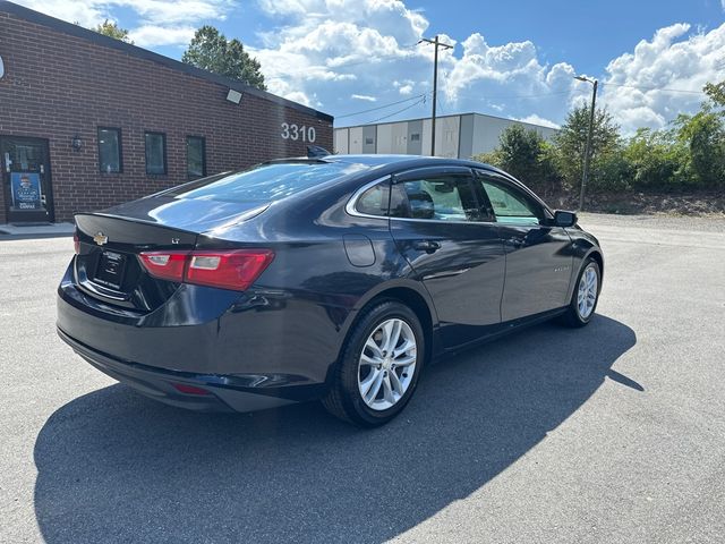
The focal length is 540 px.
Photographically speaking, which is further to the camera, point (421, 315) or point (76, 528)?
point (421, 315)

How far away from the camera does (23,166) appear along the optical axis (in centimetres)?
1334

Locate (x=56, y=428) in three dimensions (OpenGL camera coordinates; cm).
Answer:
(-171, -87, -301)

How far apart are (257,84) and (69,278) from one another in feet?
172

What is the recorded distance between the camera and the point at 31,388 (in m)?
3.52

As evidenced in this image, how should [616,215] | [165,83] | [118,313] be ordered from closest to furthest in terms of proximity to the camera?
[118,313]
[165,83]
[616,215]

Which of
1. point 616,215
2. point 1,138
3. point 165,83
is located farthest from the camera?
point 616,215

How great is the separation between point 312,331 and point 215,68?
53516 millimetres

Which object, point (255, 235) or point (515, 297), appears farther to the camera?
point (515, 297)

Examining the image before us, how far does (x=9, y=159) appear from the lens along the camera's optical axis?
13.1 meters

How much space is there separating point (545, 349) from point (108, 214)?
141 inches

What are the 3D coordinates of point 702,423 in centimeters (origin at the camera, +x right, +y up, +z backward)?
(210, -93, -334)

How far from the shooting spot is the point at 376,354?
10.2ft

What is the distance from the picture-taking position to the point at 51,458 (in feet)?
8.91

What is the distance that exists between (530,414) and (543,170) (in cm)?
2981

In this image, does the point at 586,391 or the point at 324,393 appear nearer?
the point at 324,393

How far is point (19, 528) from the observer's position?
2178 millimetres

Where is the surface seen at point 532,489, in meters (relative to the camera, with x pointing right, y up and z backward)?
(0.82, -1.04, -2.60)

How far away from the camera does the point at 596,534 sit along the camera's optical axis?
7.45 ft

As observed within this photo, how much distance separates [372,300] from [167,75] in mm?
14785

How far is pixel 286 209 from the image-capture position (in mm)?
2791

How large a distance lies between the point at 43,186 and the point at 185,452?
530 inches

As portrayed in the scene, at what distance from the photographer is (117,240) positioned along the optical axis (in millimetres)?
2781
